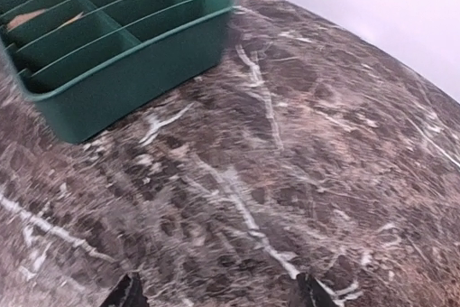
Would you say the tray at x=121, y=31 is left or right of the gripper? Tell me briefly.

The tray at x=121, y=31 lies to the gripper's left.

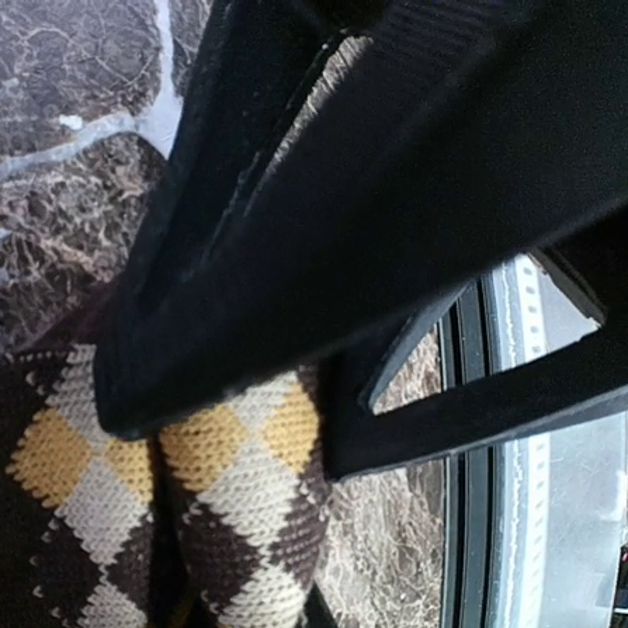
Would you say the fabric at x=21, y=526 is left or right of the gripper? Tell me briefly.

The fabric at x=21, y=526 lies to the gripper's left.

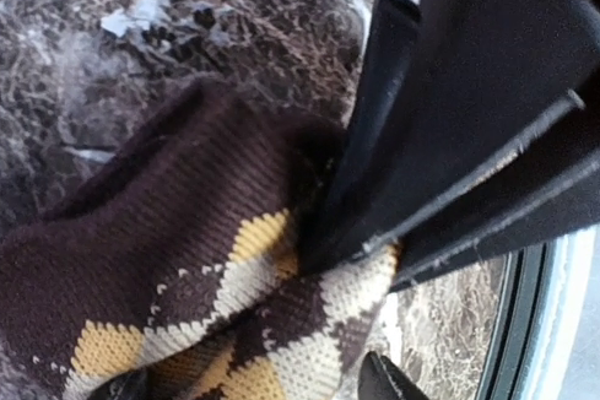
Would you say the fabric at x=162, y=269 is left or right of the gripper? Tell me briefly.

The fabric at x=162, y=269 lies to the gripper's left.

